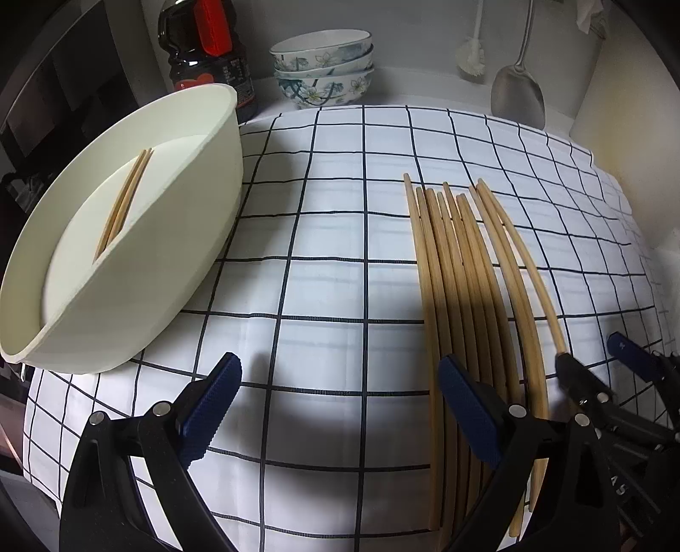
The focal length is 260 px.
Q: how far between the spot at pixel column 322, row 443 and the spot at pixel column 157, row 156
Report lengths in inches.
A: About 12.2 in.
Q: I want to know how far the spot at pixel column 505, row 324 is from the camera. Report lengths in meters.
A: About 0.132 m.
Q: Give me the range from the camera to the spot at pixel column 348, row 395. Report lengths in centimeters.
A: About 12.1 cm.
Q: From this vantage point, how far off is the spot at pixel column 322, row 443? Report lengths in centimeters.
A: About 10.9 cm.
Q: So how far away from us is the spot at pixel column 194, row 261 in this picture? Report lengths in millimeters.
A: About 127 mm.
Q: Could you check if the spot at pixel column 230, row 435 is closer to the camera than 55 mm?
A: No.
